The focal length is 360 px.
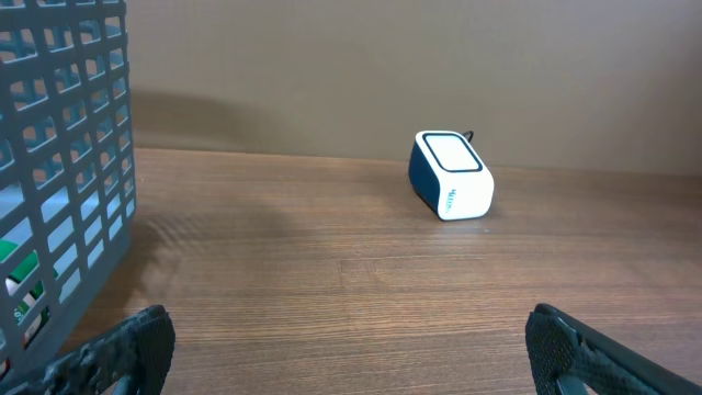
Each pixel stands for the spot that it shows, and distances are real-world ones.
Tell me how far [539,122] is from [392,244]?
43.4 cm

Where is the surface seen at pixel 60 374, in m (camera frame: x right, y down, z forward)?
(-0.051, 0.031, 0.061)

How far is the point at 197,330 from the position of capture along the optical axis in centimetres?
29.1

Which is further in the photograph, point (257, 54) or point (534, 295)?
point (257, 54)

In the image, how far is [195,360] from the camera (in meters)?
0.268

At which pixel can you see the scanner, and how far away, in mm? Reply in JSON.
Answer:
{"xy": [452, 176], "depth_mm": 474}

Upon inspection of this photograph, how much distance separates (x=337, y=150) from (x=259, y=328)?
0.394 m

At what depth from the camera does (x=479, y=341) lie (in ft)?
1.043

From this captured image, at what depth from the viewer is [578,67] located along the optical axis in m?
0.622

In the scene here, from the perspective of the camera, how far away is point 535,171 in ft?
2.282

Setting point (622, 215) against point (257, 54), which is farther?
point (622, 215)

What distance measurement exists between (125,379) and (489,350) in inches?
11.87

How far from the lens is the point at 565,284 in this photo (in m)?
0.401

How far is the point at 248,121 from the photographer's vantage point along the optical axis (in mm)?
587

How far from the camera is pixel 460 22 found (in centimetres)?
55.5

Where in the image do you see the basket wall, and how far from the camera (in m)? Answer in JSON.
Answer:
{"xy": [66, 187], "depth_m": 0.226}

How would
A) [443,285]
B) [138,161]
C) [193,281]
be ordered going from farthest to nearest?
[138,161] → [443,285] → [193,281]

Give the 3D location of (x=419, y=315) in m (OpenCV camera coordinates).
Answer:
(0.063, 0.110, 0.337)

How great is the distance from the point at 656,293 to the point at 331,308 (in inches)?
14.91
